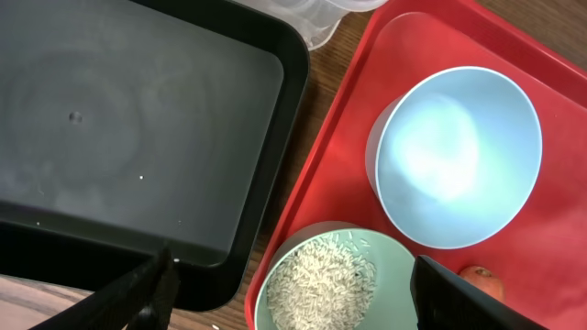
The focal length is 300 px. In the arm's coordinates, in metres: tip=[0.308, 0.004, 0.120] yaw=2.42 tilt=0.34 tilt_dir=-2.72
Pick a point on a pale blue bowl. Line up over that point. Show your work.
Pale blue bowl: at (453, 157)
Spot straight below the gripper: (270, 197)
Error right in the picture ≈ 0.151 m
Error up in the picture ≈ 0.020 m
Picture right, in the arm's axes = (cos(yaw), sin(yaw)) = (cos(2.42), sin(2.42)) = (-0.751, 0.661)
Picture up, in the arm's axes = (-sin(yaw), cos(yaw)) = (-0.661, -0.751)
Move = error right × picture right + error up × picture up = 0.151 × (-0.751, 0.661) + 0.020 × (-0.661, -0.751) = (-0.127, 0.085) m
New position = tip + move = (0.308, 0.004) + (-0.127, 0.085) = (0.181, 0.089) m
Length of the move = √((-0.127)² + 0.085²) = 0.153 m
Lined up before moving (within 0.02 m)? 0.153 ≥ 0.02, so no
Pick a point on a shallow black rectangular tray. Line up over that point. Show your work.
Shallow black rectangular tray: at (71, 248)
Spot straight below the gripper: (270, 197)
Error right in the picture ≈ -0.136 m
Error up in the picture ≈ -0.042 m
Picture right, in the arm's axes = (cos(yaw), sin(yaw)) = (cos(2.42), sin(2.42)) = (-0.751, 0.661)
Picture up, in the arm's axes = (-sin(yaw), cos(yaw)) = (-0.661, -0.751)
Move = error right × picture right + error up × picture up = -0.136 × (-0.751, 0.661) + (-0.042) × (-0.661, -0.751) = (0.130, -0.058) m
New position = tip + move = (0.308, 0.004) + (0.130, -0.058) = (0.438, -0.054) m
Length of the move = √(0.130² + (-0.058)²) = 0.142 m
Lined up before moving (within 0.02 m)? 0.142 ≥ 0.02, so no
